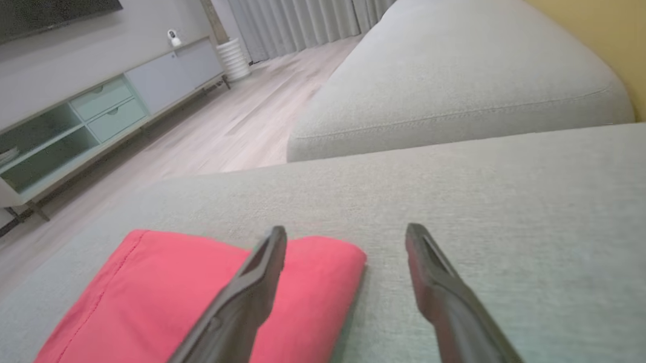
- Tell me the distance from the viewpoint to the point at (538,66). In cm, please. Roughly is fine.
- approximately 43 cm
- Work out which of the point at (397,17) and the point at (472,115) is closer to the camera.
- the point at (472,115)
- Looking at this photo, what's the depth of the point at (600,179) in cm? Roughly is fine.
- approximately 19 cm
